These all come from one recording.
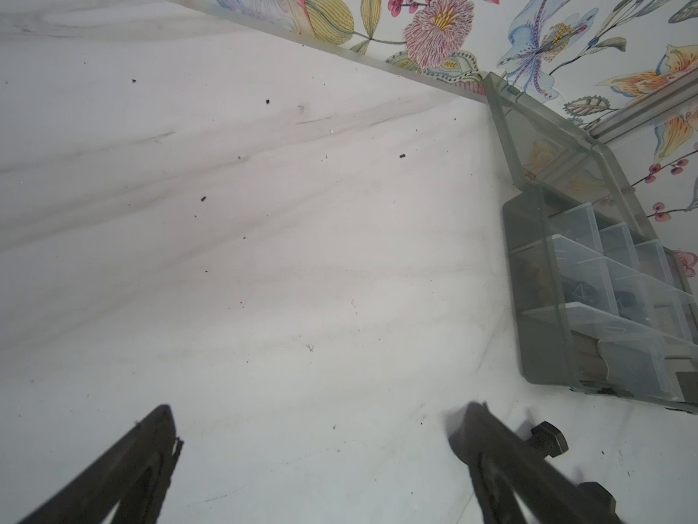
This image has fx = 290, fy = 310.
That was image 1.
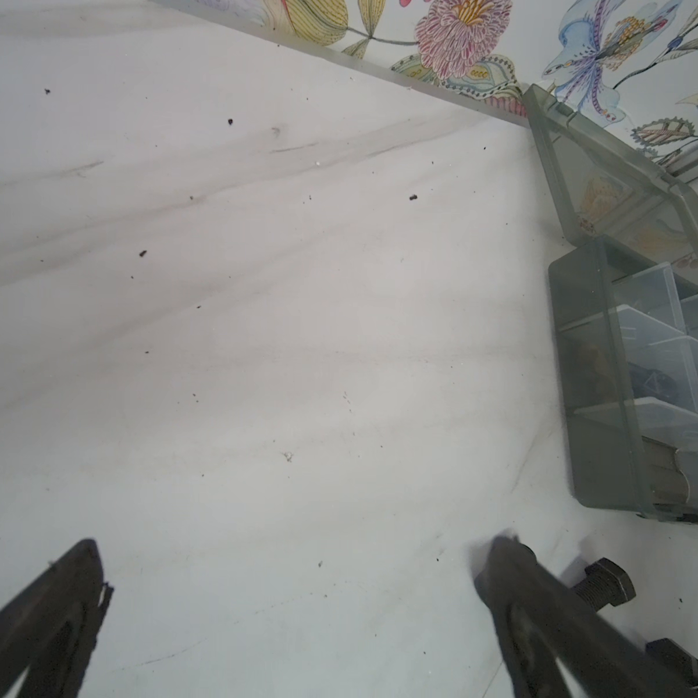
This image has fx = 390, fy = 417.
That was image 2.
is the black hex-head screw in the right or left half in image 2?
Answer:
right
